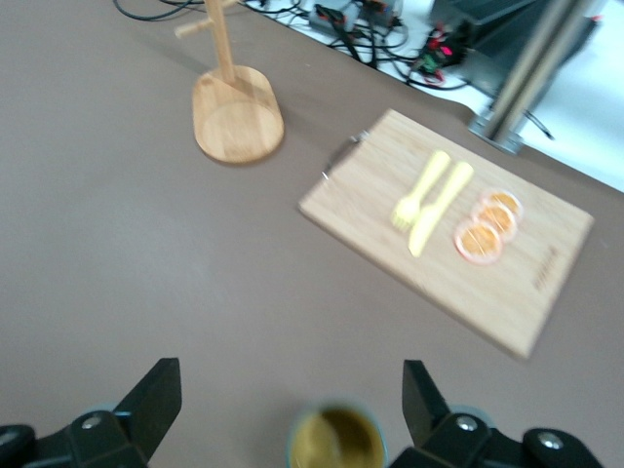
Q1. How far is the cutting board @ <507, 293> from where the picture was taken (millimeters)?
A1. 460

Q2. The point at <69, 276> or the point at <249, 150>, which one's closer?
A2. point at <69, 276>

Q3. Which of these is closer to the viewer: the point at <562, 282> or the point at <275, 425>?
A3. point at <275, 425>

